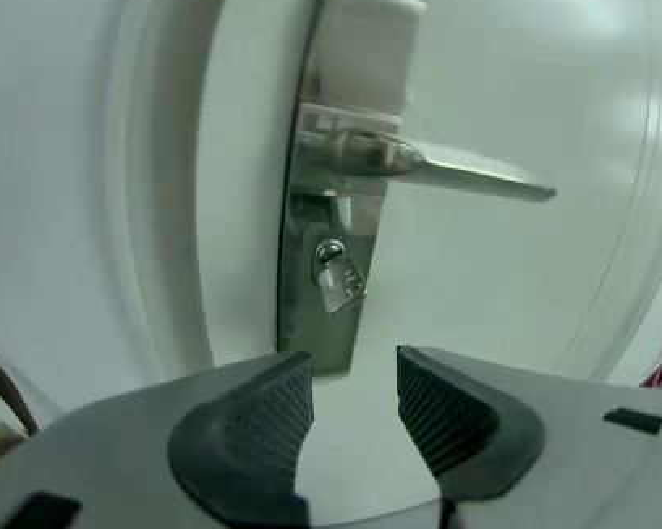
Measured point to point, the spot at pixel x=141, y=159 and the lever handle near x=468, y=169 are two hundred sixty millimetres apart.
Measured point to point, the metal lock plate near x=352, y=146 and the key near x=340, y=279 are eighty-four millimetres apart.
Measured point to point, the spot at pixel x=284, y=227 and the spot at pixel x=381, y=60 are one hundred twenty-one millimetres apart.
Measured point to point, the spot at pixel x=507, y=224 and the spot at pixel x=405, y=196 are one hundred eight millimetres apart.
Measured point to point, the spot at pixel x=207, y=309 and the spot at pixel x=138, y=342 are one hundred sixty-three millimetres apart.
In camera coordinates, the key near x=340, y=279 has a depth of one hundred sixty millimetres.
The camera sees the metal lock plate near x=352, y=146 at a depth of one hundred thirty-four millimetres.
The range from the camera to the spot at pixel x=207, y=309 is one hundred eighty-two millimetres.
